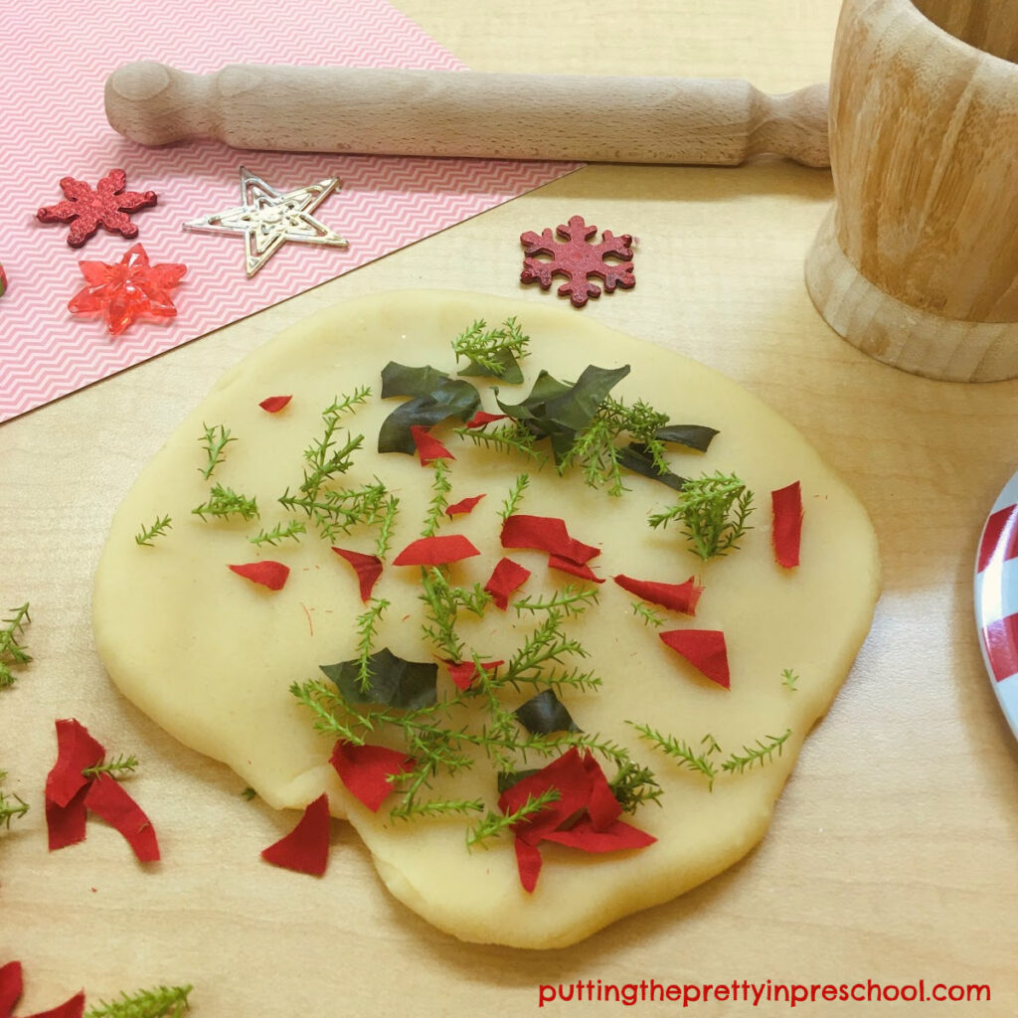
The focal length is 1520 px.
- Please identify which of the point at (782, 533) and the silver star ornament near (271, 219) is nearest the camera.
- The point at (782, 533)
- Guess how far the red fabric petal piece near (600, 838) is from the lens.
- Approximately 14.3 inches
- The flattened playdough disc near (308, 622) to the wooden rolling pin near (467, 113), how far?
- Approximately 7.9 inches
